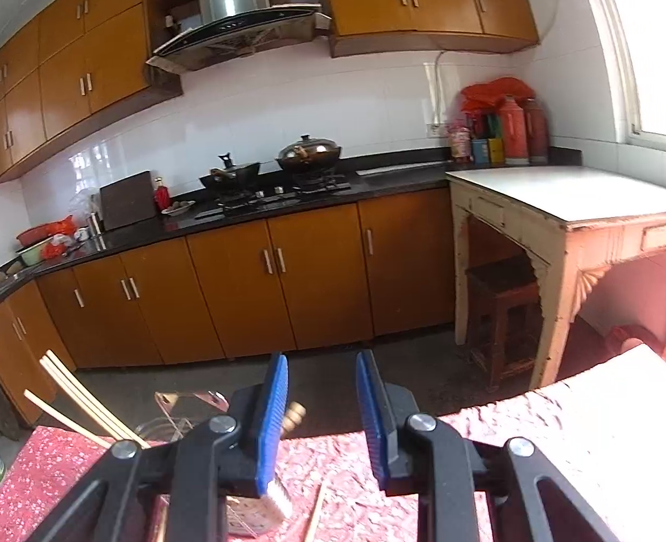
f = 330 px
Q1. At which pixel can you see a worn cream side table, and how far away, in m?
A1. (576,210), 0.56m

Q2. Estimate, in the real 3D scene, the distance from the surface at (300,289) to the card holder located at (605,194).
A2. I can't find the card holder in this picture.

